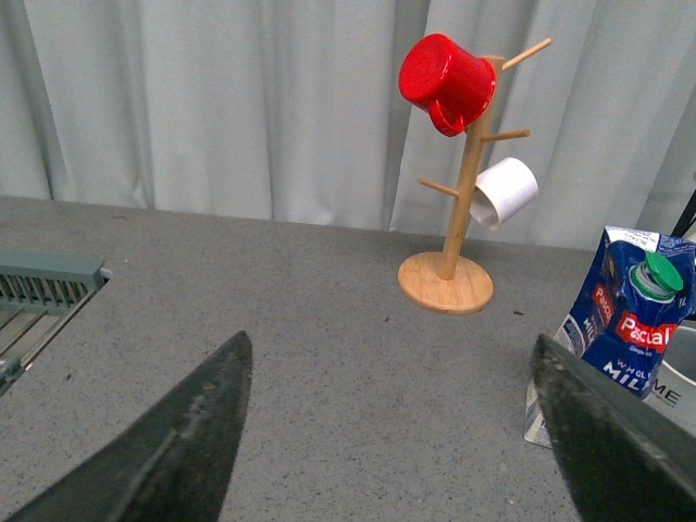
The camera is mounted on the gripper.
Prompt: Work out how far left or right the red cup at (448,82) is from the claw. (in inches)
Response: 3.3 in right

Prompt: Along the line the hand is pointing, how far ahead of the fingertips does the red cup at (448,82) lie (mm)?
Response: around 353 mm

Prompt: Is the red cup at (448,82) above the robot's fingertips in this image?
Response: yes

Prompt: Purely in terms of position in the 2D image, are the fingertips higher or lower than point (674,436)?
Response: higher

